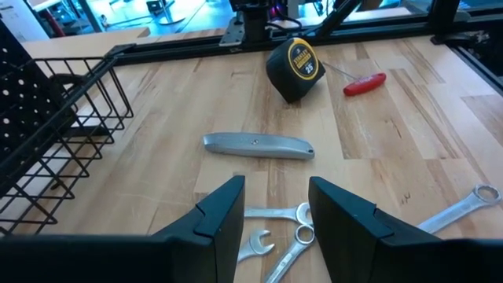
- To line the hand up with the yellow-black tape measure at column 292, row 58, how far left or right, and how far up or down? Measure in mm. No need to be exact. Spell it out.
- forty-five millimetres to the right; forty-six millimetres up
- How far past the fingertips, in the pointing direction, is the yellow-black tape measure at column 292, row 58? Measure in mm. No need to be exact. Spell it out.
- two hundred eighty-nine millimetres
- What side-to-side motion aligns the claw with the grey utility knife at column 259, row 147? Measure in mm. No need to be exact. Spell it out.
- four millimetres to the left
